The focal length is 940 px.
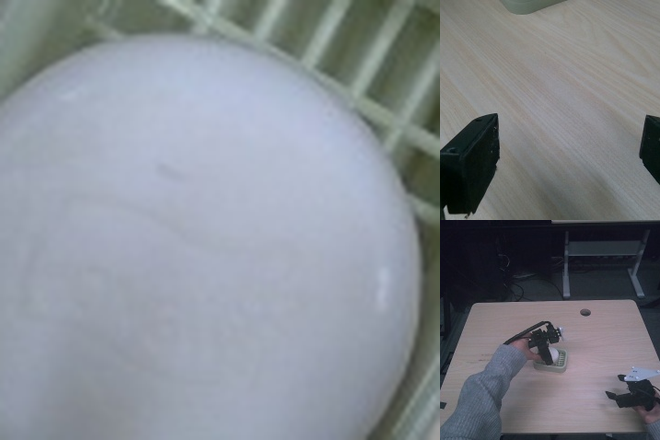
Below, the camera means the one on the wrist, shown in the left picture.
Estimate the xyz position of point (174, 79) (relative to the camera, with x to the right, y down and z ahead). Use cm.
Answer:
(-0.6, -1.7, 11.9)

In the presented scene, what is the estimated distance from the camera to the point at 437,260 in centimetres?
14.7

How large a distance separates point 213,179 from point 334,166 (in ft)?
0.049

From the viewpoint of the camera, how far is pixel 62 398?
116mm

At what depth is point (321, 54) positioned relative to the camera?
6.33 inches

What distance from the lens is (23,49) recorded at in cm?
14.5

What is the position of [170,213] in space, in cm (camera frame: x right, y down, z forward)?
(-0.6, -0.1, 11.5)

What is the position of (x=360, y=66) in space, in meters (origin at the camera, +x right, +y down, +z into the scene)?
(0.023, -0.025, 0.162)

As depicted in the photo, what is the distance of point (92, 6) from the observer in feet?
0.518

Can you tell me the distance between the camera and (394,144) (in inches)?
6.30

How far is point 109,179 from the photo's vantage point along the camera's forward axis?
0.379ft

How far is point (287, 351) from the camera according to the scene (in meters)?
0.115

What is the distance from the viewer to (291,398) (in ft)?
0.379
